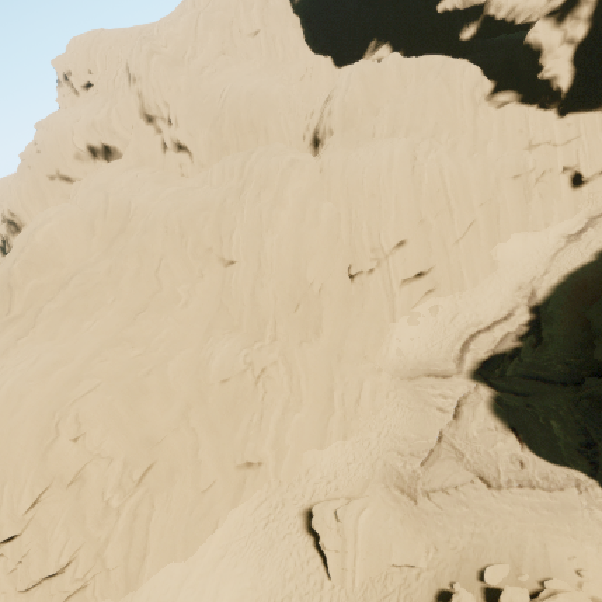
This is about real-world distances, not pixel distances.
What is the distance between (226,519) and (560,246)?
2797 centimetres

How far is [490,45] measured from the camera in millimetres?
40551

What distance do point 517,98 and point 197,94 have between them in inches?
1062

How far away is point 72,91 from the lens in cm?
4822

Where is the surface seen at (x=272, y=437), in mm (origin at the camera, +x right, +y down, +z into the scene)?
(-1666, 7262, 25444)

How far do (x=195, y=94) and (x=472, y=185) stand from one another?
24472 mm

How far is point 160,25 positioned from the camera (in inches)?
1604

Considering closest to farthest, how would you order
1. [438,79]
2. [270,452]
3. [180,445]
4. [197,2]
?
[180,445], [270,452], [438,79], [197,2]

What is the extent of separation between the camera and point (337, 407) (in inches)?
1060

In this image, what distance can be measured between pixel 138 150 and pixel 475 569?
3856 centimetres

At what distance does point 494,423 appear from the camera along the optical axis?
79.0ft

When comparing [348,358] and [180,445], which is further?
[348,358]

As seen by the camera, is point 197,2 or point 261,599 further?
point 197,2

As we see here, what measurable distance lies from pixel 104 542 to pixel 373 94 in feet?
120

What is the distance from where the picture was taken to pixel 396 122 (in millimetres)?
35173

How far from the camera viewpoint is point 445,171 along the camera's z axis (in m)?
30.9

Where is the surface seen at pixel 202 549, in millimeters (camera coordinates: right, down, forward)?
(-4927, 11957, 23062)

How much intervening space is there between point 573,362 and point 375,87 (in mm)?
25972

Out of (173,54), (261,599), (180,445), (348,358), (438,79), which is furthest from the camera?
(173,54)

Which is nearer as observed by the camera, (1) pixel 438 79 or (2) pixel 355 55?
(1) pixel 438 79

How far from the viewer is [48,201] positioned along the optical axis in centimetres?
4162

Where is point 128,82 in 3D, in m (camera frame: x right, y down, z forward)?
(-16.89, -21.42, 40.29)

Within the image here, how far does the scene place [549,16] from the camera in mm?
33086
